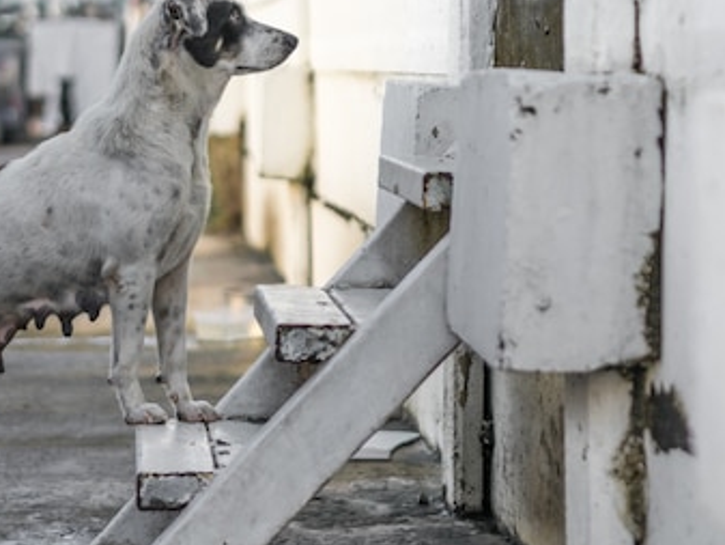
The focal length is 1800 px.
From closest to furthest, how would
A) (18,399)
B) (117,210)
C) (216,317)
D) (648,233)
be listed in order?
1. (648,233)
2. (117,210)
3. (18,399)
4. (216,317)

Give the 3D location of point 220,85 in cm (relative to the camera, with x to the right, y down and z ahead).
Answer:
(-34, -45, 430)

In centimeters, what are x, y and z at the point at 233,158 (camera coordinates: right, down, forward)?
(-88, -78, 1223)

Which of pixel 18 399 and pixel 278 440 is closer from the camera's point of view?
pixel 278 440

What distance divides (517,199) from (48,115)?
84.3ft

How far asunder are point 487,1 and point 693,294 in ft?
5.58

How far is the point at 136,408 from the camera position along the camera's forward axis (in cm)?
408

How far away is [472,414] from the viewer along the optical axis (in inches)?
177

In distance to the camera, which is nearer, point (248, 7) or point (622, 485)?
point (622, 485)

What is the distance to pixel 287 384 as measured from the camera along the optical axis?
406cm

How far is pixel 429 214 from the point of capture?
431 cm

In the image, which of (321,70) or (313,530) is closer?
(313,530)

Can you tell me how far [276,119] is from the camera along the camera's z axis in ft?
28.2

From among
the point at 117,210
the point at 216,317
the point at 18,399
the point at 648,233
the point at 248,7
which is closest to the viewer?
the point at 648,233

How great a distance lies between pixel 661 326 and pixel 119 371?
1527mm

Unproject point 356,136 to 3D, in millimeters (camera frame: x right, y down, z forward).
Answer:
(-25, -522, 6908)

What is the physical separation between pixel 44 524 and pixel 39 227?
0.82 meters

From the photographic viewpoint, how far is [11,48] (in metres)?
32.0

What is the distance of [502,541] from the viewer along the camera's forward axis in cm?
426

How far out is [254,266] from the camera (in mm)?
10258

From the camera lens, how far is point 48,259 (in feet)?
13.5

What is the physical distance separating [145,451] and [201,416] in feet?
1.24

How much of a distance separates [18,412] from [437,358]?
2872 millimetres
